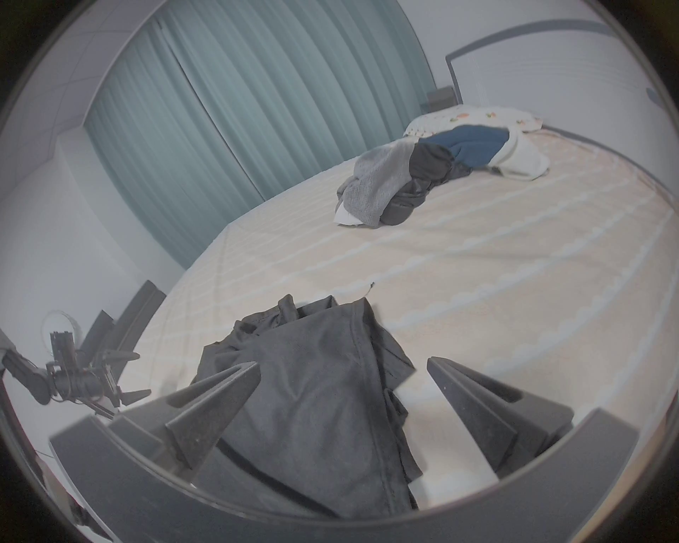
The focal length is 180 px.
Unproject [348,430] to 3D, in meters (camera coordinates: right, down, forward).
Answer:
(0.008, 0.125, 0.117)

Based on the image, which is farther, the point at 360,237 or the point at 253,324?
the point at 360,237

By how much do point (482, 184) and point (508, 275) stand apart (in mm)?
253

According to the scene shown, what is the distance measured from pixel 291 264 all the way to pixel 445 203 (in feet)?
1.08

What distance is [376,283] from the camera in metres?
0.24

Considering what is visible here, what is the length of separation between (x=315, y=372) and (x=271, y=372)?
0.05 metres

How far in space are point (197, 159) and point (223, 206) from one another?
20.12 inches

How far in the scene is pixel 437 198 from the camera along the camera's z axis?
1.062ft

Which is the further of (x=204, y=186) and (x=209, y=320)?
(x=204, y=186)

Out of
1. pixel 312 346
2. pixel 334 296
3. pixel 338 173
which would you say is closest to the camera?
pixel 312 346

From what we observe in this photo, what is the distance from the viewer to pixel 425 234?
10.42 inches

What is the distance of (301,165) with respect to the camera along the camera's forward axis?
4.422 ft

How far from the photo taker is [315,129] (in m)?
1.17

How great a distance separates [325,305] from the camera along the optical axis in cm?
23.8

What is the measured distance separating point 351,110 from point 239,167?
1005mm

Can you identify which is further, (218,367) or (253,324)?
(253,324)

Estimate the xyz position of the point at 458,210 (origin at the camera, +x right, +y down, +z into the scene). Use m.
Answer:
(0.205, -0.105, 0.271)

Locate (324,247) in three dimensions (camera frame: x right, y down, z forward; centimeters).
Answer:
(-2.9, -4.9, 36.6)

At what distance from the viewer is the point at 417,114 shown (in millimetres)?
1111

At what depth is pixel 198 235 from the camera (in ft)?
5.65

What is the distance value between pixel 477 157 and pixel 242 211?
1.79 m

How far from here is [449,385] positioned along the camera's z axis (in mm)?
70

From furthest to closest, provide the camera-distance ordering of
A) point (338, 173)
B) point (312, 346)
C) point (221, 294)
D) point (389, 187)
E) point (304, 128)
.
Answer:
1. point (304, 128)
2. point (338, 173)
3. point (221, 294)
4. point (389, 187)
5. point (312, 346)
